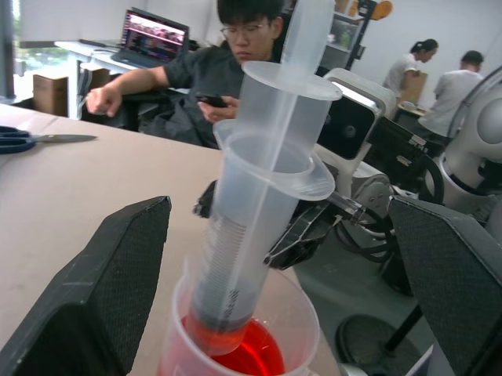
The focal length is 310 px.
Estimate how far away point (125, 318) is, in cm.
6.8
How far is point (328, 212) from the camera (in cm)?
17.8
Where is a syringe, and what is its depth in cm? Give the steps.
Location: (272, 170)
Endpoints: (223, 170), (333, 186)
Size in pixels = sqrt((333 - 223)^2 + (186 - 170)^2) = 111 px
Physical size: about 4.8 cm
Distance from the camera = focal length * physical size / size in pixels = 310 * 4.8 / 111 = 13.4 cm
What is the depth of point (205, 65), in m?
1.066
